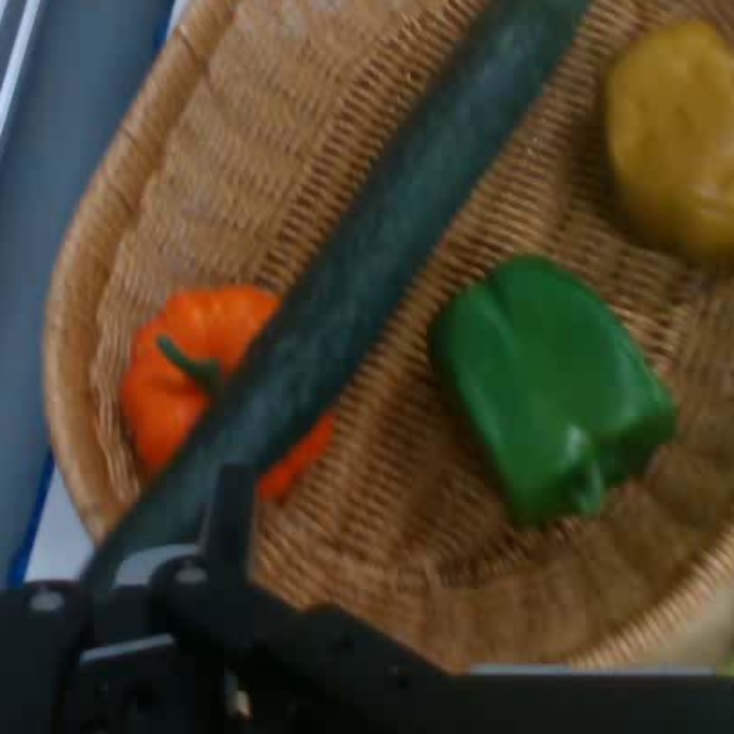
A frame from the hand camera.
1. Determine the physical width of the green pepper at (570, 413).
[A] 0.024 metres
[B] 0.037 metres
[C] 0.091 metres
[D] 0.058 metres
D
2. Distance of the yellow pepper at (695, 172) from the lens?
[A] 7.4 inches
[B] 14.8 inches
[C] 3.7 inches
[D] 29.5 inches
B
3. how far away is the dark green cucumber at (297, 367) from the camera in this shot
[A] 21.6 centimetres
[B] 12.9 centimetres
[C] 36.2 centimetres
C
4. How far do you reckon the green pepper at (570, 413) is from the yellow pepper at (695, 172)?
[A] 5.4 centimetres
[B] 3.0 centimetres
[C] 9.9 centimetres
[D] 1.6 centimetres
C
